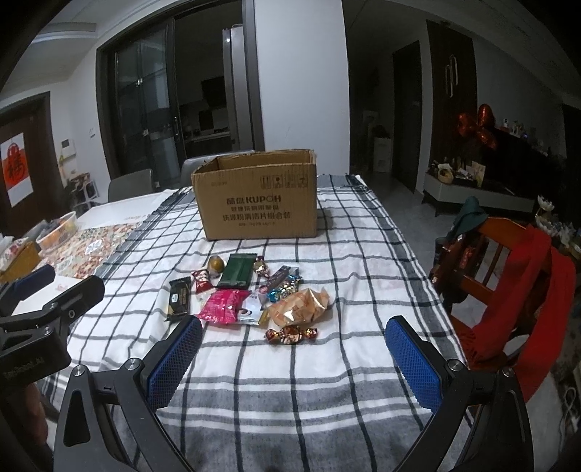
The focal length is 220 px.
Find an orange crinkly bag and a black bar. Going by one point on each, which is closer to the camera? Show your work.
Orange crinkly bag: pixel (300, 307), depth ≈ 25.4 cm
Black bar: pixel (180, 300), depth ≈ 30.7 cm
Depths: 25.4 < 30.7
Answer: orange crinkly bag
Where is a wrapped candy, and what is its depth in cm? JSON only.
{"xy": [291, 334], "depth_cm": 24.5}
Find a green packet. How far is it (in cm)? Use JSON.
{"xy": [238, 271], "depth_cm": 35.5}
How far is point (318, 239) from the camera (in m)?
0.436
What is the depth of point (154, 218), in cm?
60.2
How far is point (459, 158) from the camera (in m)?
1.890
